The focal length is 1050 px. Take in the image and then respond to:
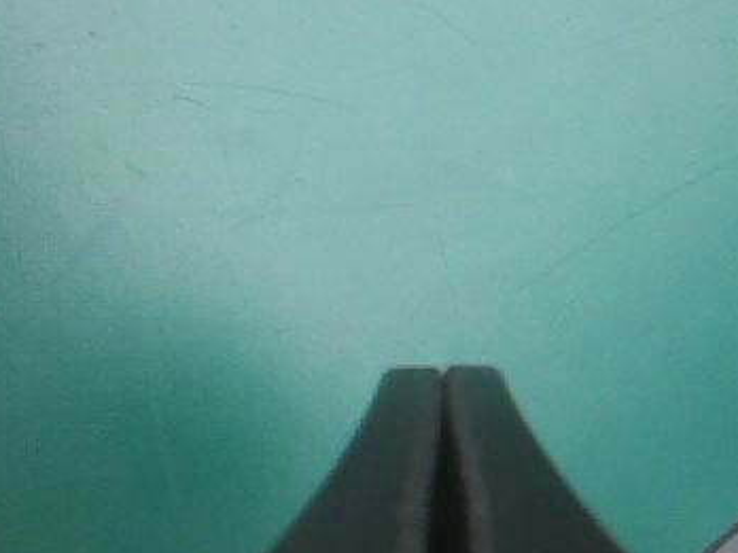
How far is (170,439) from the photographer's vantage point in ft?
0.974

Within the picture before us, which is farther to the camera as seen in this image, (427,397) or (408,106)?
(408,106)

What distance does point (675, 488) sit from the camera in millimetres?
323

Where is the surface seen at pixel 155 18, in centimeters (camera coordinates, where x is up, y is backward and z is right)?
(7.4, -29.9, -6.1)

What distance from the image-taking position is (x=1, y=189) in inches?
11.47

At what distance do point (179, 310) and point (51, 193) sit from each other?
0.154 feet

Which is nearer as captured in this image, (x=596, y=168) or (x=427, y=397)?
(x=427, y=397)

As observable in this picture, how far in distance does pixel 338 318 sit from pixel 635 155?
0.107m

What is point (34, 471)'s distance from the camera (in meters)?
0.290

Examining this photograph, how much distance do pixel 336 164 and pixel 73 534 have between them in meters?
0.121

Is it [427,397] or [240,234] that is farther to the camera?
[240,234]

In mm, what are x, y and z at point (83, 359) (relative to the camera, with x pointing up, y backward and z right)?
(-22, -294, -76)

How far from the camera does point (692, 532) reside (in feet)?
1.060

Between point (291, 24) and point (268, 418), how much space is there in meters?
0.114

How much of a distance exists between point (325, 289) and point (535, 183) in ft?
0.237

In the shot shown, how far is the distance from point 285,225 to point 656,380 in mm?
123

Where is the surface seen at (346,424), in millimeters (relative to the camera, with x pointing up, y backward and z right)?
(-42, -306, -6)

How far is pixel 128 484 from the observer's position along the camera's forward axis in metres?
0.294

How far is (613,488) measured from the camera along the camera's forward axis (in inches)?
12.56

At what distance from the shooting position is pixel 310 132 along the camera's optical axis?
0.306 metres

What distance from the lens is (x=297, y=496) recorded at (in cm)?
30.2
